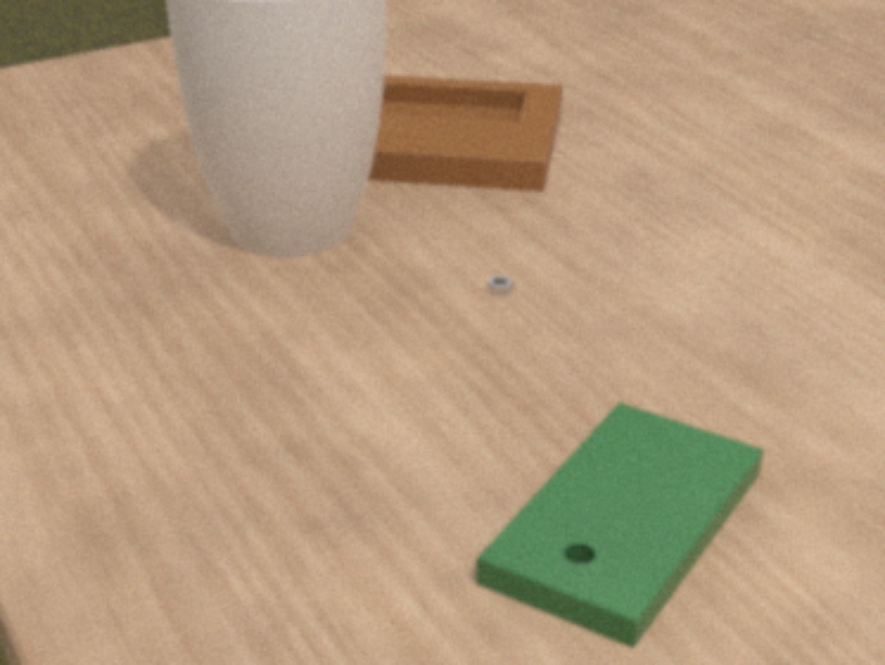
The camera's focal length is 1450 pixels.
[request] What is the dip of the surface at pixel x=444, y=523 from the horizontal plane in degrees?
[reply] 0 deg
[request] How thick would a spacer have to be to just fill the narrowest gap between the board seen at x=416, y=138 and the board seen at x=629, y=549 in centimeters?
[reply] 19.7 centimeters
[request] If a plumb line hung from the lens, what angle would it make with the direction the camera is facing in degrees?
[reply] 58 deg
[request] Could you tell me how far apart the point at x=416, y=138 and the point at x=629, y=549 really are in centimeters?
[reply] 31.7 centimeters
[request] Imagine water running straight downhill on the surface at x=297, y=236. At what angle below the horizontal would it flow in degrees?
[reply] 71 deg
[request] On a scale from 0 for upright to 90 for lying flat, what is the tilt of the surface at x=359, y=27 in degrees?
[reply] 1 deg
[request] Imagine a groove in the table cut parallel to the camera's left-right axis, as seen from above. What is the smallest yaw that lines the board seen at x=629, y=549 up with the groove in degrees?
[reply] 59 deg
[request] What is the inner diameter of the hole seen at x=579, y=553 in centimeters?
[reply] 1.0 centimeters
